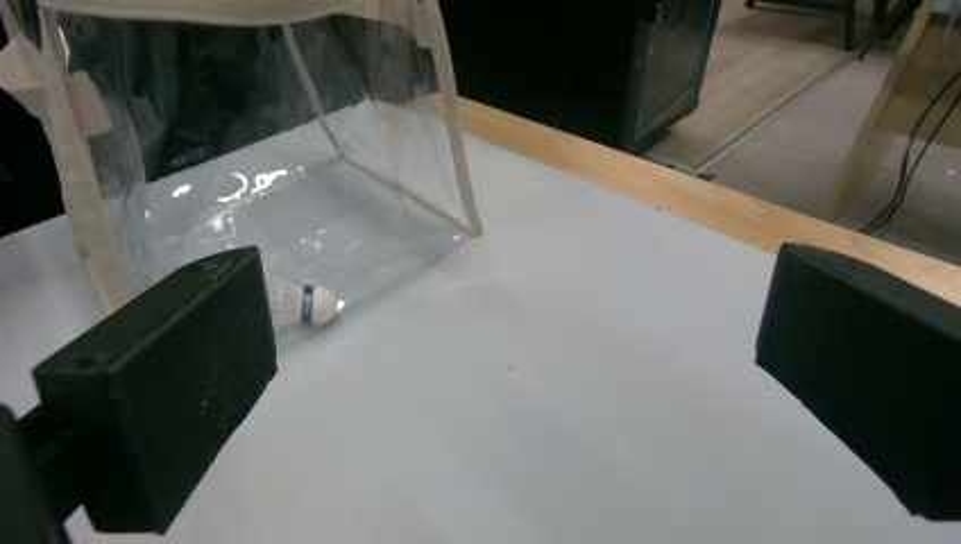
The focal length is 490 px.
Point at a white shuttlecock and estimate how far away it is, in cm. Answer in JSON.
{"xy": [304, 304], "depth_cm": 32.4}
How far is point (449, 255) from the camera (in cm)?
38.1
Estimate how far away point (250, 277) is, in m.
0.080
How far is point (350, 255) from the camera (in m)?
0.387
